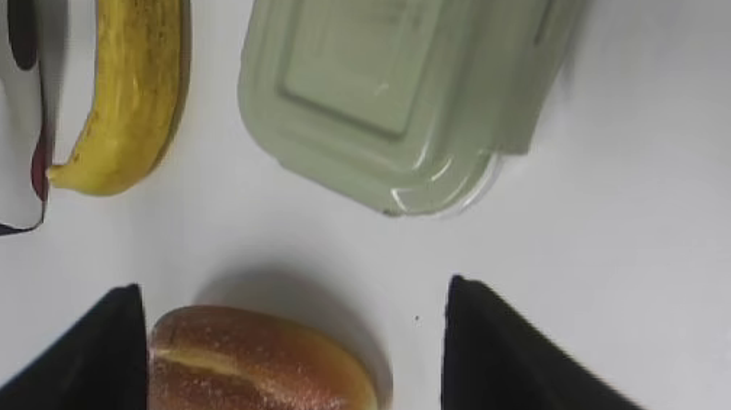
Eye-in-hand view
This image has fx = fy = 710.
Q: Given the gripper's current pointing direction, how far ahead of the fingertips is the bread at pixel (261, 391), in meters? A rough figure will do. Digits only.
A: 0.12
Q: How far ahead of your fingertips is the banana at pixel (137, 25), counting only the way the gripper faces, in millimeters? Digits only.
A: 237
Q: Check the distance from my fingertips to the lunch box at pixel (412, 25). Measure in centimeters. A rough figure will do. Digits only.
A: 12
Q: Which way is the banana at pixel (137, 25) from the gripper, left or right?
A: left
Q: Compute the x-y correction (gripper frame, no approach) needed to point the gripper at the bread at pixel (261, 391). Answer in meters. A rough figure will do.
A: left: 0.01; down: 0.11
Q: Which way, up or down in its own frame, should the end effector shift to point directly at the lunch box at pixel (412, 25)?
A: up
